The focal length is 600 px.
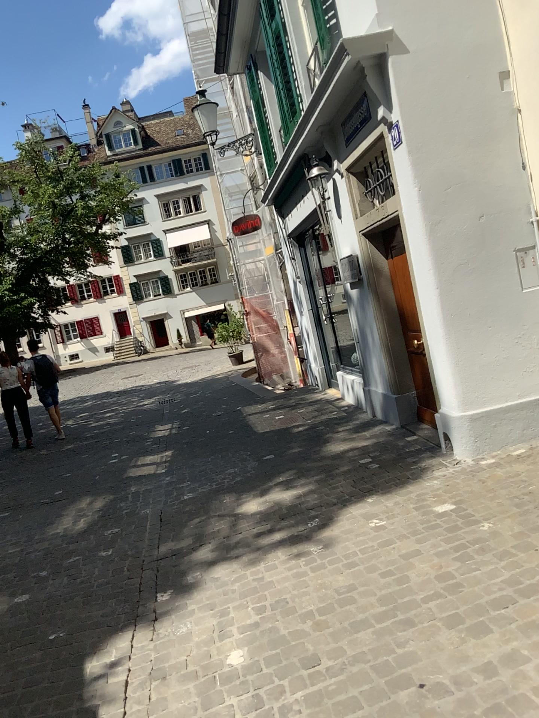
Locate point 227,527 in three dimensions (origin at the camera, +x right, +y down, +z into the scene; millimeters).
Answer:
(-301, 1190, 4164)

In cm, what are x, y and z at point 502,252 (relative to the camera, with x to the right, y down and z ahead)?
(165, -74, 425)

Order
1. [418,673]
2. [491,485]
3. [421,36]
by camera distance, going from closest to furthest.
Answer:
[418,673], [491,485], [421,36]

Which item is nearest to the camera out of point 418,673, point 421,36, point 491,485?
point 418,673

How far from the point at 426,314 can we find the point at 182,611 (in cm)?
260

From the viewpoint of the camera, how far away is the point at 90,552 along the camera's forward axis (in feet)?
14.0

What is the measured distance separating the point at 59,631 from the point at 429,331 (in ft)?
10.0

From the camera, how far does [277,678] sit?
2311 millimetres

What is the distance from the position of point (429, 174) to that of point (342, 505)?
2.37 metres

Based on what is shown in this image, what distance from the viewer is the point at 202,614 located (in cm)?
300

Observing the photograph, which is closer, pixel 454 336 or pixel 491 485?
pixel 491 485

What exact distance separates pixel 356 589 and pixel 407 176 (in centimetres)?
277

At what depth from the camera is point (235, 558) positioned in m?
3.58

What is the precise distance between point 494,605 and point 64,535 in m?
3.51

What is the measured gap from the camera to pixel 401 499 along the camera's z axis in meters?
3.81

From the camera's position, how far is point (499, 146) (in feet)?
13.7

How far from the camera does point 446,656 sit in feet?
7.16

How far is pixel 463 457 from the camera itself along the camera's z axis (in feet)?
14.2

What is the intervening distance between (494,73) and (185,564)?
12.8ft

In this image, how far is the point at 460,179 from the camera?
4.19m

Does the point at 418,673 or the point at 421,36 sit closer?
the point at 418,673

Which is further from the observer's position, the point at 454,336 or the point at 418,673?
the point at 454,336

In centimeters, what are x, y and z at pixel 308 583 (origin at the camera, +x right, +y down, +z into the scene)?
(19, 114, 301)
